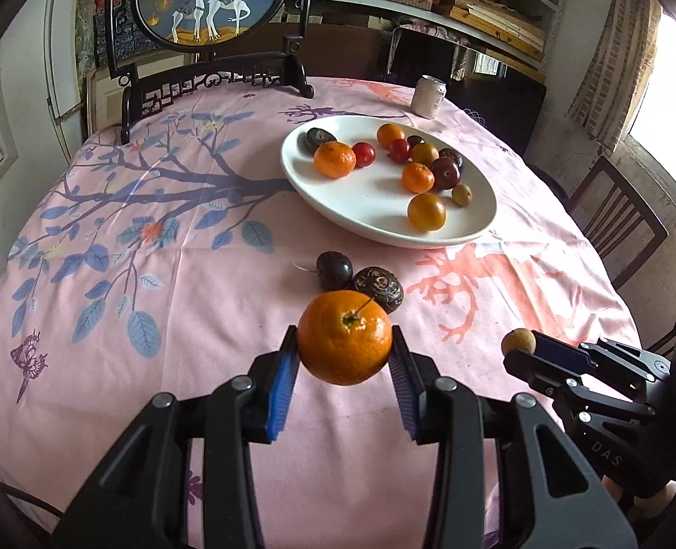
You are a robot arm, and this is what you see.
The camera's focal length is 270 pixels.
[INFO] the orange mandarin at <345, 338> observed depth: 96 mm.
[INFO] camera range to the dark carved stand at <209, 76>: 383 mm.
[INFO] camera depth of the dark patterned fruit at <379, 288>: 193 mm.
